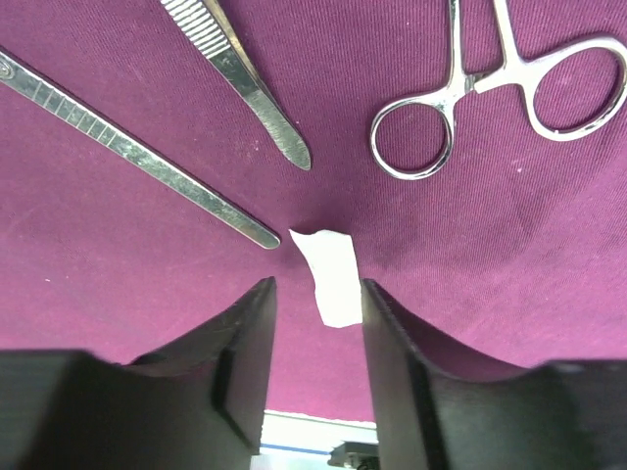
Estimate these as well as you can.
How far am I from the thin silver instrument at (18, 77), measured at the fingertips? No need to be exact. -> 11 cm
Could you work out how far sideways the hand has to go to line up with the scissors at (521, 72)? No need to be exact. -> 5 cm to the right
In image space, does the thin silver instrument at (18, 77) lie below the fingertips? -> no
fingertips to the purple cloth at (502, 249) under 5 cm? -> no
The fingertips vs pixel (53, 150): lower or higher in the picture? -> lower
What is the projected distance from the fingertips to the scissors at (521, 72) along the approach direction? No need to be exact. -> 1 cm
